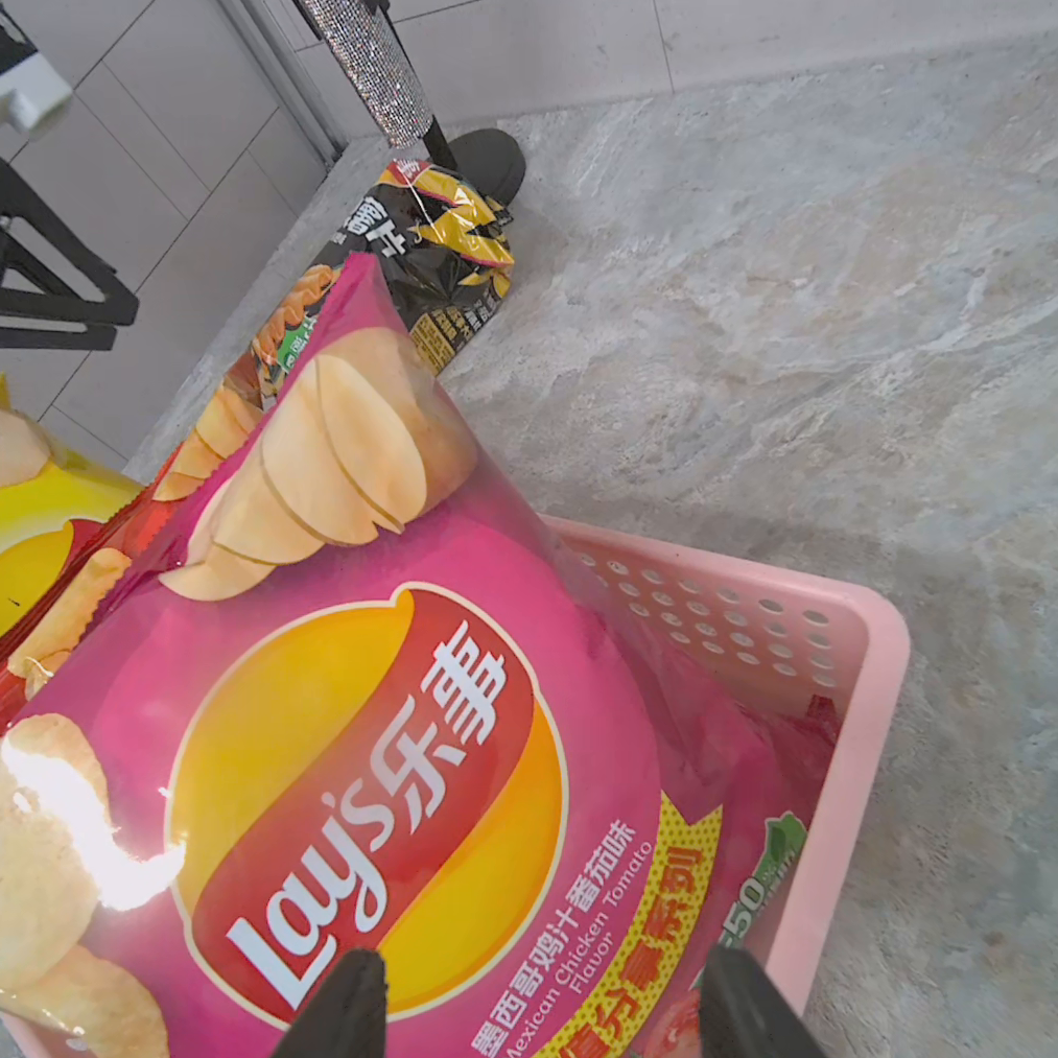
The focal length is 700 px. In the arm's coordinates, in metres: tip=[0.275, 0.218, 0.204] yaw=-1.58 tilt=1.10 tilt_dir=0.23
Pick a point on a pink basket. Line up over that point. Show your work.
Pink basket: at (862, 697)
Where the gripper would land: (782, 1034)
Error right in the image ~ 0.047 m
Error up in the image ~ 0.073 m
Image right, in the arm's axes = (cos(yaw), sin(yaw)) = (cos(-1.58), sin(-1.58)) = (-0.009, -1.000)
Image up, in the arm's axes = (-sin(yaw), cos(yaw)) = (1.000, -0.009)
Move = error right * image right + error up * image up = 0.047 * (-0.009, -1.000) + 0.073 * (1.000, -0.009) = (0.073, -0.048) m
Goal = tip + move = (0.275, 0.218) + (0.073, -0.048) = (0.348, 0.170) m
Length of the move = sqrt(0.073**2 + (-0.048)**2) = 0.087 m
Lined up to begin with (within 0.02 m)? 0.087 >= 0.02, so no
